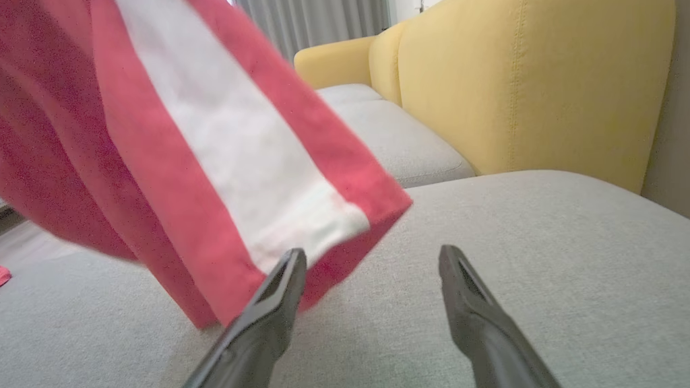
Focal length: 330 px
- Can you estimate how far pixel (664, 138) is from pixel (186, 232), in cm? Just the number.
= 79.0
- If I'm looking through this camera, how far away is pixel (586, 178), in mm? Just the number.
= 450
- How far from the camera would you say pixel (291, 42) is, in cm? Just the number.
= 353.2
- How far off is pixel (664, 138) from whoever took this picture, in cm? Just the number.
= 57.0
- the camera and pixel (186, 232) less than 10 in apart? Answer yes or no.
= Yes.
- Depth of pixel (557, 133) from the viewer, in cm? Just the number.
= 57.2
